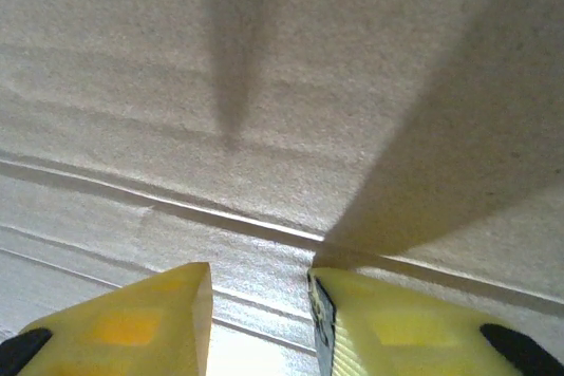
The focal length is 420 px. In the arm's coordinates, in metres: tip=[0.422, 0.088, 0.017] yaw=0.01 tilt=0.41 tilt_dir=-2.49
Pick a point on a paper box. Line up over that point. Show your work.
Paper box: at (262, 32)
Where the gripper would land: (271, 263)
Error right in the image ≈ 0.000 m
Error up in the image ≈ 0.060 m
Image right, in the arm's axes = (cos(yaw), sin(yaw)) = (cos(0.01), sin(0.01)) = (1.000, 0.010)
Image up, in the arm's axes = (-sin(yaw), cos(yaw)) = (-0.010, 1.000)
Move = error right · image right + error up · image up = 0.000 · (1.000, 0.010) + 0.060 · (-0.010, 1.000) = (-0.001, 0.060) m
Goal = tip + move = (0.422, 0.088) + (-0.001, 0.060) = (0.421, 0.148) m
Distance to move = √((-0.001)² + 0.060²) = 0.060 m
Lined up before moving (within 0.02 m)? 0.060 ≥ 0.02, so no
